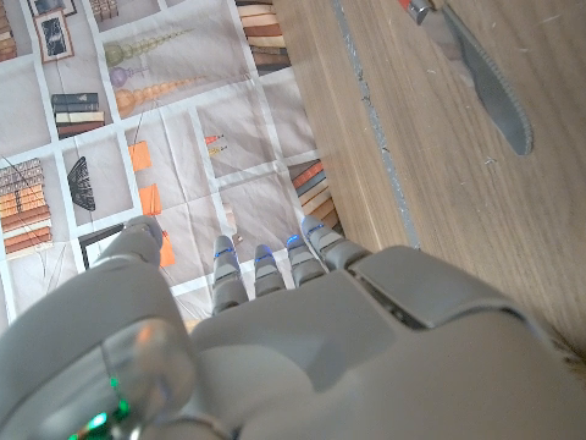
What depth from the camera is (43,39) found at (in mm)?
570

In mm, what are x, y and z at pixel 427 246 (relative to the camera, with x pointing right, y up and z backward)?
(137, -25, -300)

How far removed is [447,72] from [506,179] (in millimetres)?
80

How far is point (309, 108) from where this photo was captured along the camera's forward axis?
1.841 feet

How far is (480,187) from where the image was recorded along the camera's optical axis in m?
0.216

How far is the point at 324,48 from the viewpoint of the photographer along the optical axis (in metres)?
0.413

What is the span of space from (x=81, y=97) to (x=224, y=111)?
31.9cm

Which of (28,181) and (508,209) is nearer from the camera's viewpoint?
(508,209)

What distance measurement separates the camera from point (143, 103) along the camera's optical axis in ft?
1.856

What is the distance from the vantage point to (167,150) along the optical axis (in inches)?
21.83

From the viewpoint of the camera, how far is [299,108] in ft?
1.965

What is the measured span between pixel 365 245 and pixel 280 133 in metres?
0.278

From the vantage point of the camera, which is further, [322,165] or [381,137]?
[322,165]

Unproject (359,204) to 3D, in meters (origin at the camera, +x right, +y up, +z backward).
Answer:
(0.101, 0.022, -0.446)

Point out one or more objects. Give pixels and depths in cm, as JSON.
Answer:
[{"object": "grey pen", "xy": [487, 86], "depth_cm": 18.8}]

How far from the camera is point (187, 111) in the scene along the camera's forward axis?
0.572m

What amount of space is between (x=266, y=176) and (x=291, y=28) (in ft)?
0.853

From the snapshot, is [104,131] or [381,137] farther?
[104,131]
